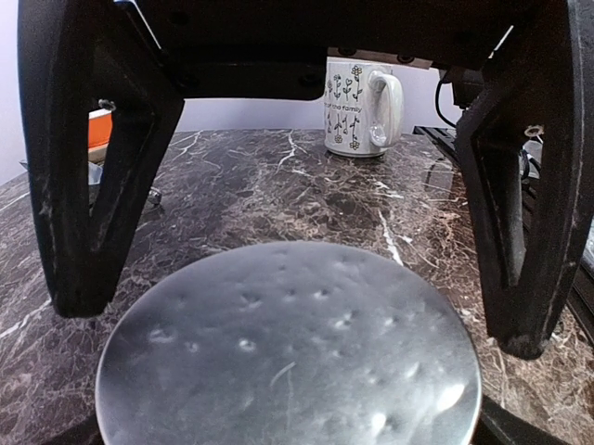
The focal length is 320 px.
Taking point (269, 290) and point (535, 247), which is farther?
point (269, 290)

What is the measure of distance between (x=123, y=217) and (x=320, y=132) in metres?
0.49

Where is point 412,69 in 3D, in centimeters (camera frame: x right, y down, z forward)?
(23.9, -30.2, 54.3)

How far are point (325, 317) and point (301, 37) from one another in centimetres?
7.4

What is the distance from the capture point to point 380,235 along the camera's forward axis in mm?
229

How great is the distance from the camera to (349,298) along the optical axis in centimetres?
7.4

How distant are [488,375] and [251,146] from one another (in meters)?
0.41

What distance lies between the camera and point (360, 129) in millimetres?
365

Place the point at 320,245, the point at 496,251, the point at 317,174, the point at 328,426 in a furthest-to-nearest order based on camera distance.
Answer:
the point at 317,174, the point at 320,245, the point at 496,251, the point at 328,426

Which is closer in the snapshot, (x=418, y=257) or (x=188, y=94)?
(x=188, y=94)

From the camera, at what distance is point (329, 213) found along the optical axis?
0.856 feet

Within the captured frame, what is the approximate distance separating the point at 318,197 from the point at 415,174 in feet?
0.43

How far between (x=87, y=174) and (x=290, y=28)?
0.207 ft

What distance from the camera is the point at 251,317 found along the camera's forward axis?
2.75 inches

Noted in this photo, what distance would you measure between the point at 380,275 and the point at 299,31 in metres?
0.07

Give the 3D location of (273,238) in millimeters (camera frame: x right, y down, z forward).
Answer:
(-12, 11, 228)

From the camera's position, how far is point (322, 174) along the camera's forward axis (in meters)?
0.34

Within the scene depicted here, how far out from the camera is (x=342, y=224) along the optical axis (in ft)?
0.80

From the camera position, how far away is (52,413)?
9.7cm

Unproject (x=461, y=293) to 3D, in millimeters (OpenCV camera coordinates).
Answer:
(101, 41, 167)

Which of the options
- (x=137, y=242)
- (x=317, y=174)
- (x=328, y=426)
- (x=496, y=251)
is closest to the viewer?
(x=328, y=426)

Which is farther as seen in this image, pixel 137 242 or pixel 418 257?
pixel 137 242

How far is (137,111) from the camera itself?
0.09m
